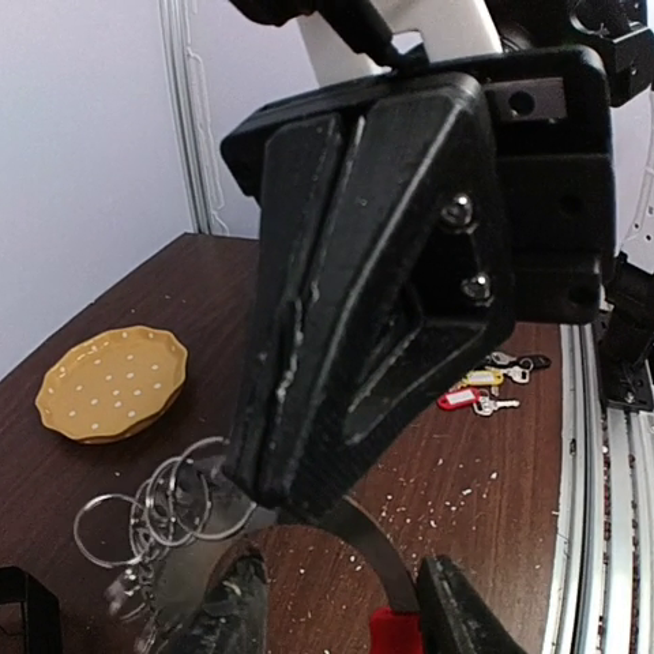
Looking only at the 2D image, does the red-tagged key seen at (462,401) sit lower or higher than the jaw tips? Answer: higher
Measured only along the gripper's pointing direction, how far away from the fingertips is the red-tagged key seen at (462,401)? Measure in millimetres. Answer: 342
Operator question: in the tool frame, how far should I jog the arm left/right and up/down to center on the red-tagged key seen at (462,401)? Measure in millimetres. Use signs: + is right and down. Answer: (126, 171)
